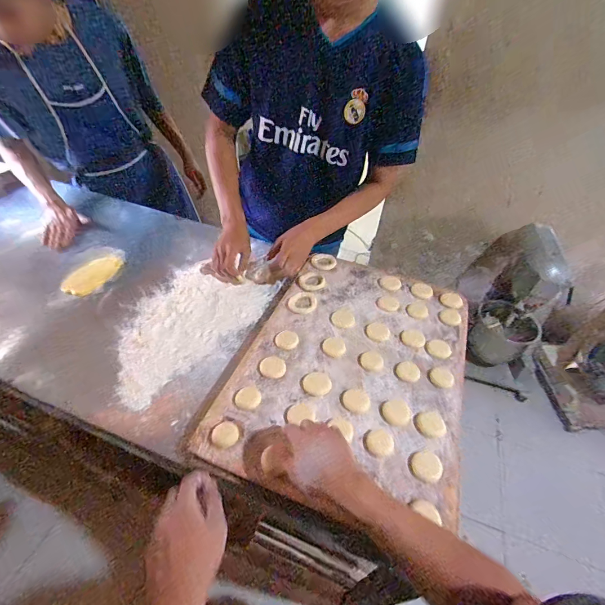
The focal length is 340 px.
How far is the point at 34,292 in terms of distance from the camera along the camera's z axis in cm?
85.0

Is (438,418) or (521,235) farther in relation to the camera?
(521,235)

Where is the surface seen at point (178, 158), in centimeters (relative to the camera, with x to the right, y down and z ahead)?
(-47.9, -56.0, 130.3)

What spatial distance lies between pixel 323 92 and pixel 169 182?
2.657 ft

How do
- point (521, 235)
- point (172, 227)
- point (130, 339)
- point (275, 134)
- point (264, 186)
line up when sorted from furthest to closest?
1. point (521, 235)
2. point (172, 227)
3. point (264, 186)
4. point (275, 134)
5. point (130, 339)

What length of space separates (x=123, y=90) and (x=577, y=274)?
211.9 cm

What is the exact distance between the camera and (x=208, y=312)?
0.81 m

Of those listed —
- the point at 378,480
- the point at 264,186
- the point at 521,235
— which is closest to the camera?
the point at 378,480

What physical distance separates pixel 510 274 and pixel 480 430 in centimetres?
91.5

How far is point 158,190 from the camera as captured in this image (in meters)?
1.32

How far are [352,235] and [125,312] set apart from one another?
1.99 meters

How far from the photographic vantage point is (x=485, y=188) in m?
1.22

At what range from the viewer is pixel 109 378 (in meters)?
0.67

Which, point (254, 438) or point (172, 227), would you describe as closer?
point (254, 438)

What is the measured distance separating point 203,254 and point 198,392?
1.473ft

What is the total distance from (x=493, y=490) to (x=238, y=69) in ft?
7.40

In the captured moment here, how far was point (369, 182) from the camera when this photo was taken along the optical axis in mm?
966

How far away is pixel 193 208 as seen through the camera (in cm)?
141.9

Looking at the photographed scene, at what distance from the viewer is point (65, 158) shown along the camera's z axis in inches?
43.03

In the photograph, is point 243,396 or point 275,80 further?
point 275,80

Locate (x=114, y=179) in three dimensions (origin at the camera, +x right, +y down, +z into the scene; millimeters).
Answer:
(-681, -446, 1219)

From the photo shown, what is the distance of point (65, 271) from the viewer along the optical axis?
35.54 inches

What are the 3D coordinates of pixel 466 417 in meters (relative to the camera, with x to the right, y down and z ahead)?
(0.938, 0.655, 1.923)
